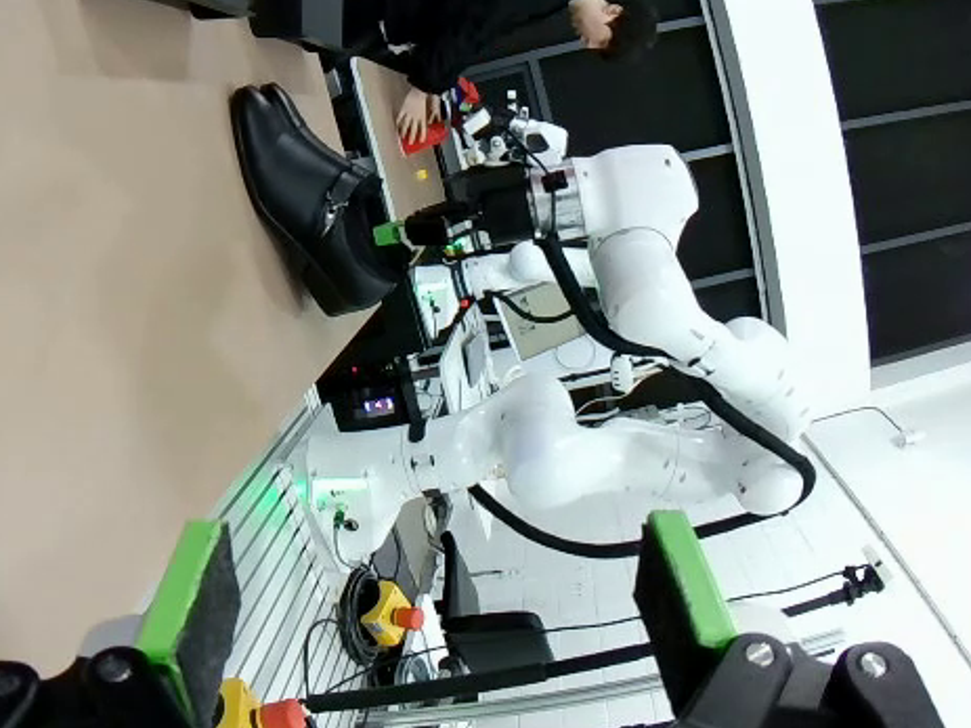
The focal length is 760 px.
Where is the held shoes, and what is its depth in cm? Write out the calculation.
Location: (300, 187)
Endpoints: (252, 85), (381, 298)
Size in pixels = sqrt((381 - 252)**2 + (298 - 85)**2) = 249 px
Actual size ~ 26.5 cm
Depth = focal length * actual size / size in pixels = 760 * 26.5 / 249 = 80.9 cm
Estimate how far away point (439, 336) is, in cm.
226.9
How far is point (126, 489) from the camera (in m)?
0.439
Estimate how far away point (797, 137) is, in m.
4.062
